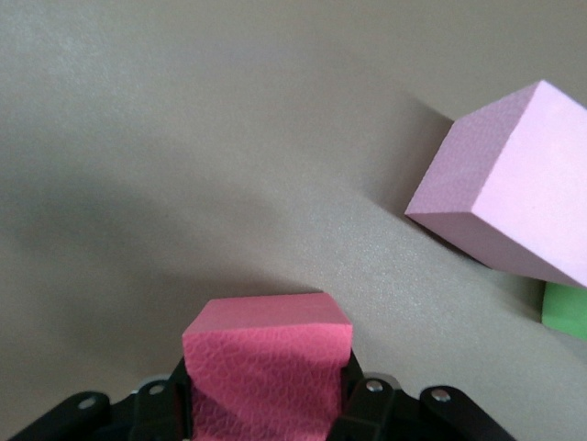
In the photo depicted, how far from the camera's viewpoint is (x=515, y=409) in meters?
0.199

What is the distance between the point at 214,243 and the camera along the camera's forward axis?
18.1cm

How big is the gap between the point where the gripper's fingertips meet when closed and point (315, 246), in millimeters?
56

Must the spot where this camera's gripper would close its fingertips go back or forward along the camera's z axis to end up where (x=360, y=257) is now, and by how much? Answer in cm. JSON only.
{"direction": "forward", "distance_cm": 2.6}

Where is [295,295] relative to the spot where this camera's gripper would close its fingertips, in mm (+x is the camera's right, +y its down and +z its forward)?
(11, -23, 16)

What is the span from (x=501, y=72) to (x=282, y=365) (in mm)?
196

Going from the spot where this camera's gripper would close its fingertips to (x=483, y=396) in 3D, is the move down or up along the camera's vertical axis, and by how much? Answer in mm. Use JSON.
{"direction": "down", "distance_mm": 38}

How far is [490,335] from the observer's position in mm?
198

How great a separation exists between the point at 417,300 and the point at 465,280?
1.18 inches

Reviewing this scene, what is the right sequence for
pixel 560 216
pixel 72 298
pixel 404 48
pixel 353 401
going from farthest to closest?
1. pixel 404 48
2. pixel 72 298
3. pixel 560 216
4. pixel 353 401

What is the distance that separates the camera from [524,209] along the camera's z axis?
0.135 metres

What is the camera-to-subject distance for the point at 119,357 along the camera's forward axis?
175 mm

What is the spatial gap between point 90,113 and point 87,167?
0.027 meters

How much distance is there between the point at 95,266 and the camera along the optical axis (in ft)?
0.570

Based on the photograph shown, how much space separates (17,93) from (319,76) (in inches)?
5.86

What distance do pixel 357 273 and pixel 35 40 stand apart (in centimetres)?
19.8

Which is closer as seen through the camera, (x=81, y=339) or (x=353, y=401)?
(x=353, y=401)

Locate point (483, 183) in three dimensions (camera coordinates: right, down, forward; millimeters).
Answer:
(72, -15, 135)

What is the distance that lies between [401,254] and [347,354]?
0.258 feet

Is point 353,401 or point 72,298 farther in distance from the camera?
point 72,298

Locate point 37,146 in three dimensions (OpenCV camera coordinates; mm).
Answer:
(-126, -37, 171)

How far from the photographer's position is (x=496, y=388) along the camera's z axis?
198 mm

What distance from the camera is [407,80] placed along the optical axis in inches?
7.59

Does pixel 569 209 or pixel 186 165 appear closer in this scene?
pixel 569 209

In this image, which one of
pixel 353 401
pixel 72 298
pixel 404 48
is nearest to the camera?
pixel 353 401

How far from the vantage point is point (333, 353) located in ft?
0.416

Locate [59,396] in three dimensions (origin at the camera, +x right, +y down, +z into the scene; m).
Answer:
(-0.115, 0.085, 0.171)
